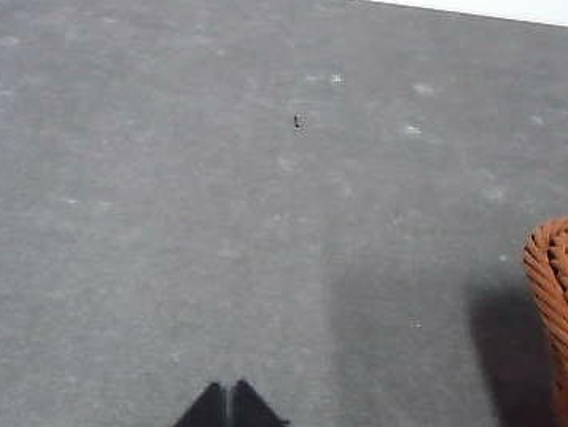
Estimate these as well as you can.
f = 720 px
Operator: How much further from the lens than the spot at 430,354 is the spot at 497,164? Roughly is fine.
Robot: 157mm.
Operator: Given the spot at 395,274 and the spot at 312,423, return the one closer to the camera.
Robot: The spot at 312,423.
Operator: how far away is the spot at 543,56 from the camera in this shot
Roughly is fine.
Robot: 663mm.
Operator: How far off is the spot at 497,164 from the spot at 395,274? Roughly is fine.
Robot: 152mm.
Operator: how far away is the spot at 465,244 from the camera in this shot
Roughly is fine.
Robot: 391mm.
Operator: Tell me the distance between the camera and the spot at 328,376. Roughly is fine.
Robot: 295mm.
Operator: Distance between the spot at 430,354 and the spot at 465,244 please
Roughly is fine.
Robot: 94mm.
